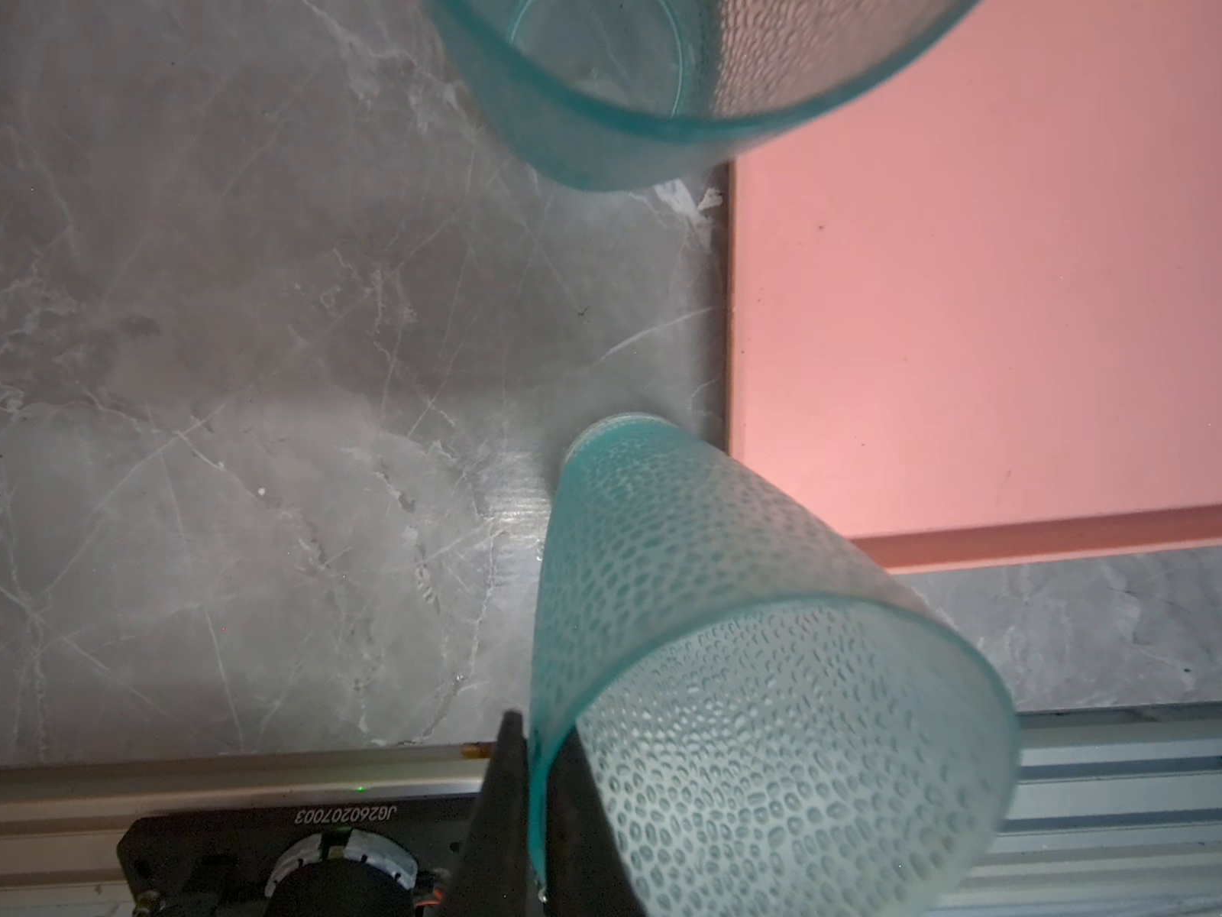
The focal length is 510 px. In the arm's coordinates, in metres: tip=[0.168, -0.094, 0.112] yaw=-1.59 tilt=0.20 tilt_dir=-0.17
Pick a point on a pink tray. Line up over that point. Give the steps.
Pink tray: pixel (1012, 288)
Where the gripper would land: (533, 518)
Gap right in the picture ~ 0.160 m
Gap up in the picture ~ 0.076 m
Picture right, in the arm's axes = (cos(yaw), sin(yaw)) = (cos(-1.59), sin(-1.59)) = (-0.019, -1.000)
Picture up, in the arm's axes = (-sin(yaw), cos(yaw)) = (1.000, -0.019)
Move = gap right * picture right + gap up * picture up = 0.160 * (-0.019, -1.000) + 0.076 * (1.000, -0.019) = (0.073, -0.161) m
Target = tip + move = (0.168, -0.094) + (0.073, -0.161) = (0.241, -0.255) m
Distance to move = sqrt(0.073**2 + (-0.161)**2) = 0.177 m
Lined up before the move (within 0.02 m)? 0.177 >= 0.02, so no
